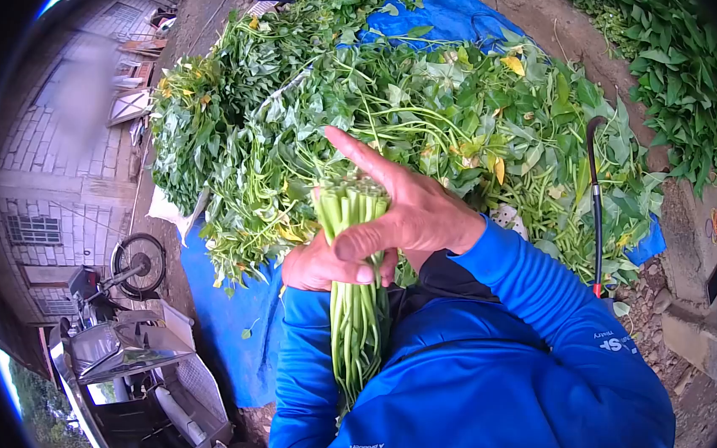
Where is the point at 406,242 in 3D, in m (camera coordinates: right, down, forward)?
(0.041, 0.016, 0.217)

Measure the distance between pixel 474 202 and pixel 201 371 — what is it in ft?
5.496

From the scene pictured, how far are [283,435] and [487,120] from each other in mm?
814

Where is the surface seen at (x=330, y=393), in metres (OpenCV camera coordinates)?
(-0.044, 0.247, 0.320)

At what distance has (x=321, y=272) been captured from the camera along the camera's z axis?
0.896 feet

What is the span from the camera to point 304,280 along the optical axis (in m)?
0.304

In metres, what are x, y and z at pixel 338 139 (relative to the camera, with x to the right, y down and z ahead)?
(-0.022, -0.090, 0.269)

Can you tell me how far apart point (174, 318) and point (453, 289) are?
63.97 inches

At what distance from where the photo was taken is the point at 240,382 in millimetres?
1190

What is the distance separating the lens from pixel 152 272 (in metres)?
1.799

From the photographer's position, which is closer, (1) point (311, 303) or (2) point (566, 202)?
(1) point (311, 303)

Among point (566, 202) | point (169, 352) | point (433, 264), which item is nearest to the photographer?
point (433, 264)

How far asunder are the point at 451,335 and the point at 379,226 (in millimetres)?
229

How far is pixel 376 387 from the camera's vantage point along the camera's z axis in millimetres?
311

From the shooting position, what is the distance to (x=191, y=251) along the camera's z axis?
4.851ft

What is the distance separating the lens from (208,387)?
116.3 cm

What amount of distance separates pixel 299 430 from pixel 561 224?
755mm

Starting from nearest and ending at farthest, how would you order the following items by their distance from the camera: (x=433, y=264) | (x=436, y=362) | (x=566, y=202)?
(x=436, y=362)
(x=433, y=264)
(x=566, y=202)

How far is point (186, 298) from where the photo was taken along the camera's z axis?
1534mm

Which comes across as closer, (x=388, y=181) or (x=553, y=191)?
(x=388, y=181)

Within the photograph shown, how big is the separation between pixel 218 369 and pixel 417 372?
160.9 centimetres

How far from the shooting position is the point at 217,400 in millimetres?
1125

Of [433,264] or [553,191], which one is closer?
[433,264]
